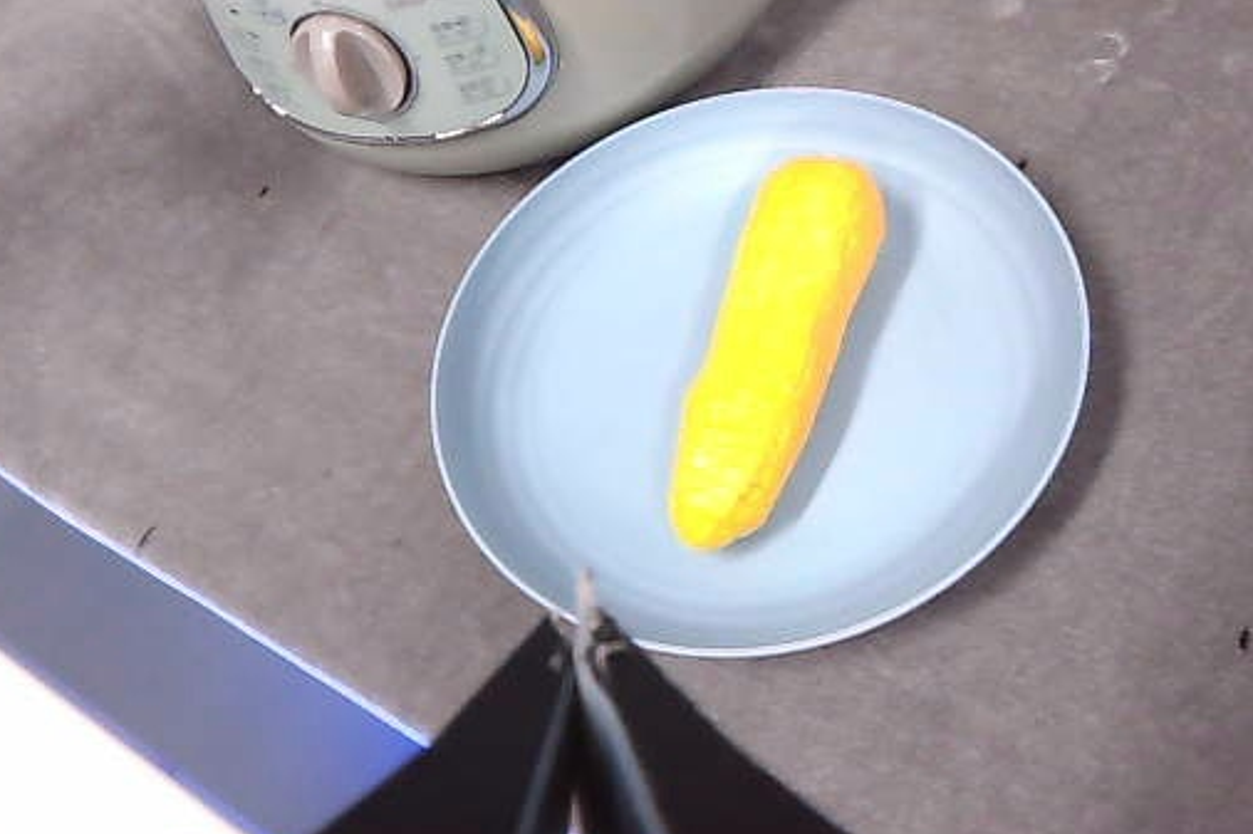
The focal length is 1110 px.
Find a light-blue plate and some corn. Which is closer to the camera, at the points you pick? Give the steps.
Light-blue plate: at (578, 322), depth ≈ 38.6 cm
Corn: at (815, 223), depth ≈ 33.4 cm
Depths: 33.4 < 38.6
Answer: corn
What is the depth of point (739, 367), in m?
0.320
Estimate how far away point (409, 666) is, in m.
0.349
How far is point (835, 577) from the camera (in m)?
0.315
